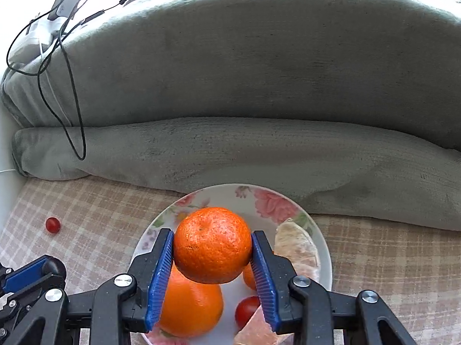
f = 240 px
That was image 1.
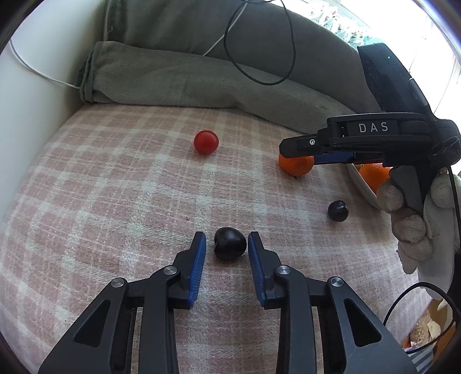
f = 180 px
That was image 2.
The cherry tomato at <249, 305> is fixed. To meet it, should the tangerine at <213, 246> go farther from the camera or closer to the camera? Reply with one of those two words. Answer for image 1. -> Farther.
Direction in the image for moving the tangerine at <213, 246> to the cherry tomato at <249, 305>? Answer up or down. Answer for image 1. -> Down.
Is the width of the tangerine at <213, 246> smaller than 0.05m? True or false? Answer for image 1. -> True.
